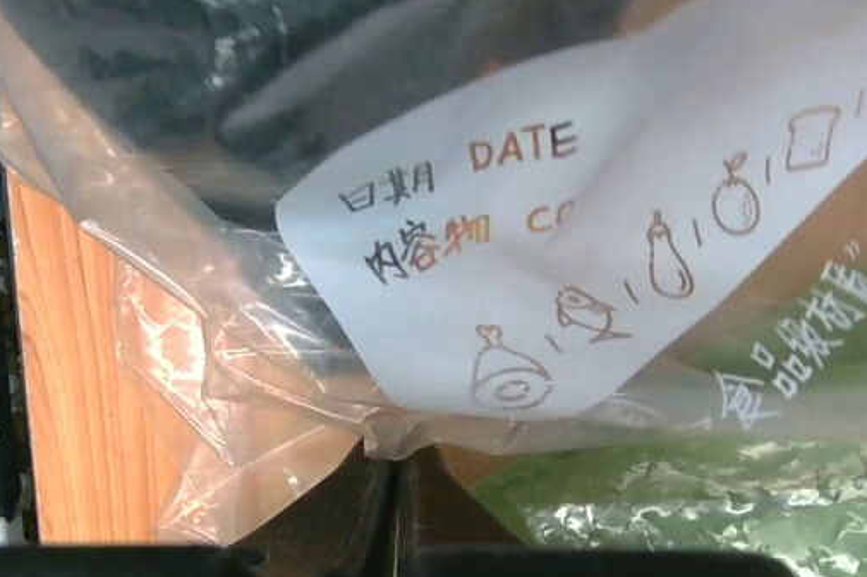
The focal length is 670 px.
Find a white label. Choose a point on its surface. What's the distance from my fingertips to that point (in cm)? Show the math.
Where the fingertips would meet: at (400, 435), depth ≈ 14.9 cm
White label: at (680, 145), depth ≈ 9.4 cm
Ahead = object depth − fingertip depth = 9.4 − 14.9 = -5.5 cm
Right of the fingertips ≈ 4.2 cm
Down from the fingertips ≈ -4.8 cm
Distance = √(ahead² + right² + down²) = √((-5.5)² + 4.2² + (-4.8)²) = 8.4 cm
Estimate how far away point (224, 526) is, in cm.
19.6
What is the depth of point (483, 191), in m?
0.094
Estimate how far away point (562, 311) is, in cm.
10.1
